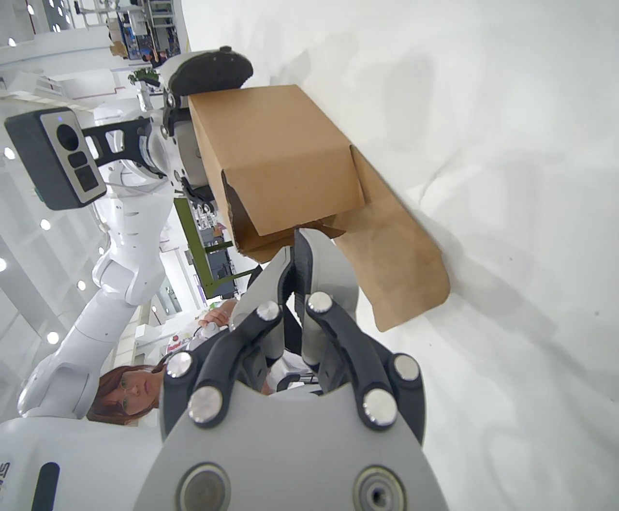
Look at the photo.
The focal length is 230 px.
Q: What is the depth value of pixel column 505, row 271?
A: 8.3cm
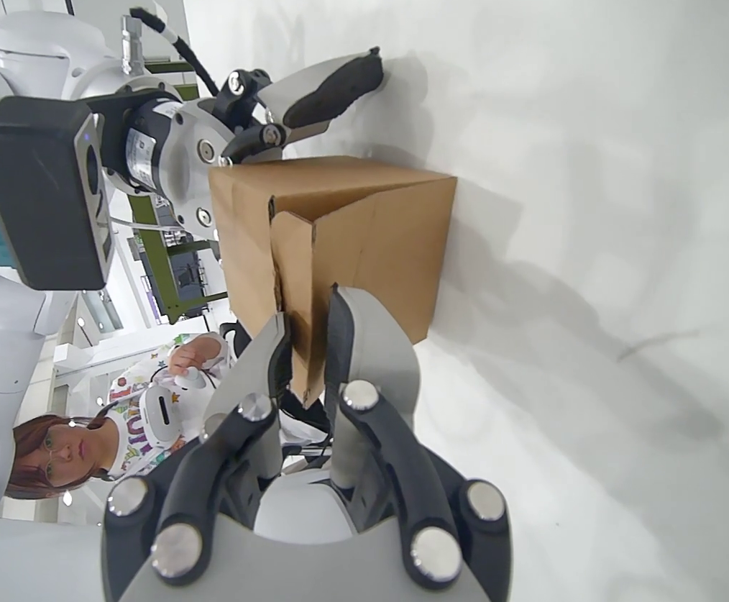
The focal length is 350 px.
Q: What is the depth value of pixel column 194, row 452?
A: 7.0cm
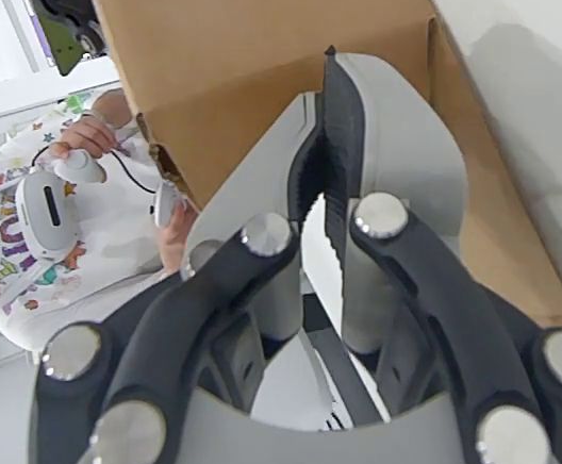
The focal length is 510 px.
Q: What is the depth value of pixel column 4, row 19?
A: 543.3cm
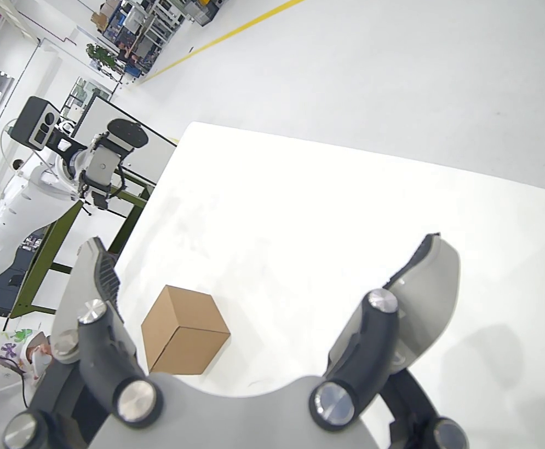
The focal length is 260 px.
Q: What is the depth value of pixel column 58, row 57?
A: 497.5cm
